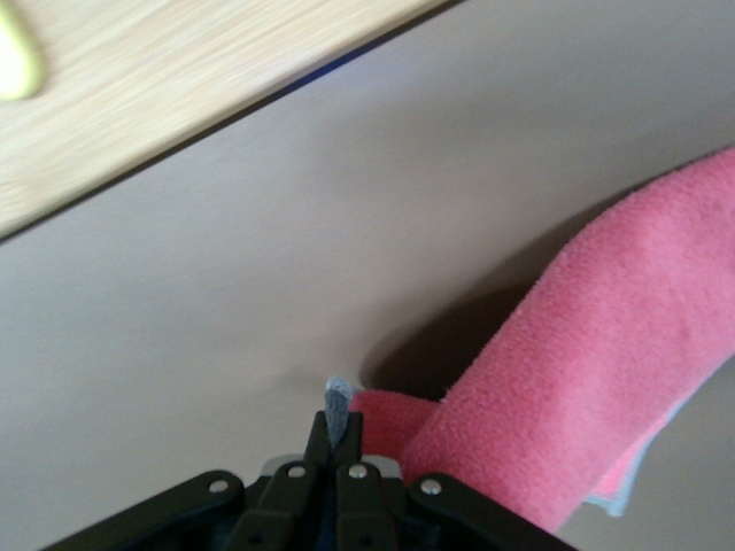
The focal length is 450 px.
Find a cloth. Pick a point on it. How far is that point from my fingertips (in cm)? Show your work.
Where the fingertips would meet: at (341, 439), depth ≈ 16.4 cm
Cloth: at (624, 326), depth ≈ 14.4 cm
Forward = object depth − fingertip depth = 14.4 − 16.4 = -2.0 cm
Right of the fingertips ≈ 9.3 cm
Down from the fingertips ≈ -4.4 cm
Distance = √(forward² + right² + down²) = √((-2.0)² + 9.3² + (-4.4)²) = 10.5 cm
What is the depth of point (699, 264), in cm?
14.8
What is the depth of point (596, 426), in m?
0.14
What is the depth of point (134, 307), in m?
0.19
